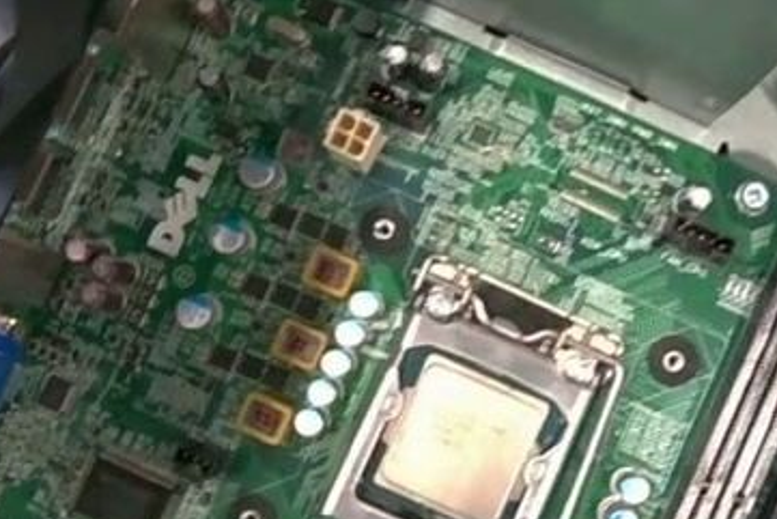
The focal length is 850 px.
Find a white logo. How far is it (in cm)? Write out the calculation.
Position in the image: (184, 205)
Edges: (159, 252), (206, 158)
Size in the image = √((206 - 159)² + (252 - 158)²) = 105 px
Physical size ≈ 2.5 cm
Depth = focal length · physical size / size in the image = 850 · 2.5 / 105 = 20.2 cm
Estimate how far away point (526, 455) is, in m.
0.196
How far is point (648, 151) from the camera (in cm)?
20.6
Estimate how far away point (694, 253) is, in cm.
20.1
